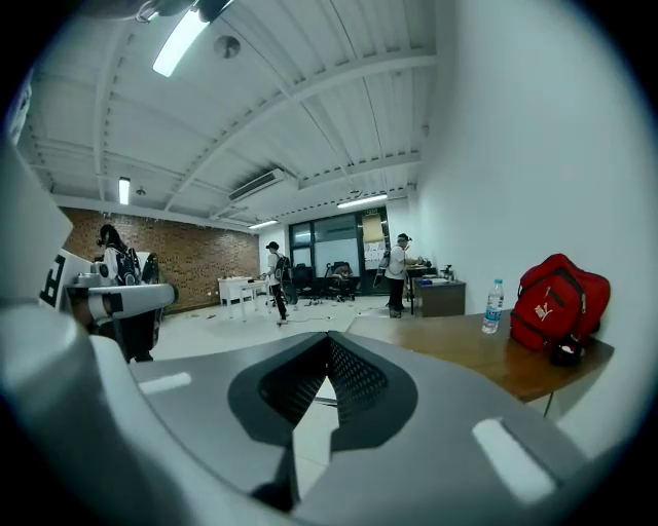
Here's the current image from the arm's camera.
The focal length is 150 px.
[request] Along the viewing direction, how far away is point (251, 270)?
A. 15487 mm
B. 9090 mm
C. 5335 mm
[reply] C.
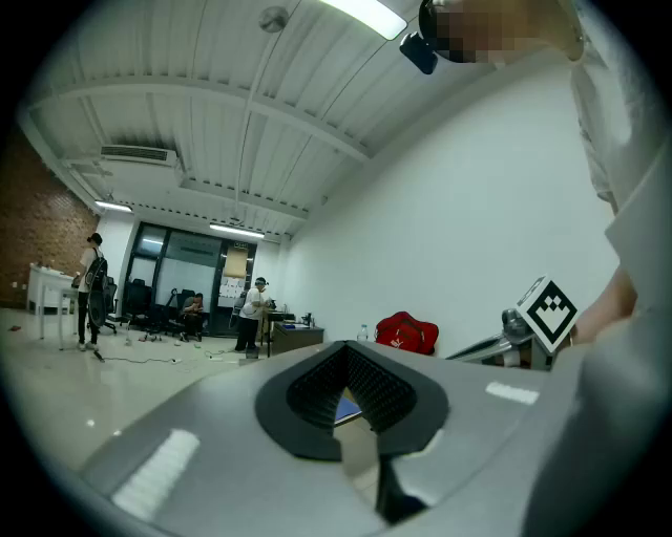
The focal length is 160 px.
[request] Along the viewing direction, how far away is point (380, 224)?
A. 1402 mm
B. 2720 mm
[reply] A.
